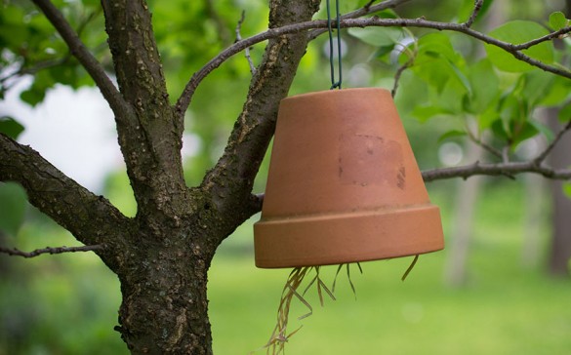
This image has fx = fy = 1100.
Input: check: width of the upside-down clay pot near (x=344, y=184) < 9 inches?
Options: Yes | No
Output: Yes
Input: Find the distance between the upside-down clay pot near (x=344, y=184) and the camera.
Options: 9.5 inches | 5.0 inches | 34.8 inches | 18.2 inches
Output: 34.8 inches
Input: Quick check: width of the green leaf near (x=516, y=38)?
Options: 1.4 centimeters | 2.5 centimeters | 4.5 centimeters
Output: 4.5 centimeters
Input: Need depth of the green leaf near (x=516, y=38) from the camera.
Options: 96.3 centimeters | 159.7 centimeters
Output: 96.3 centimeters
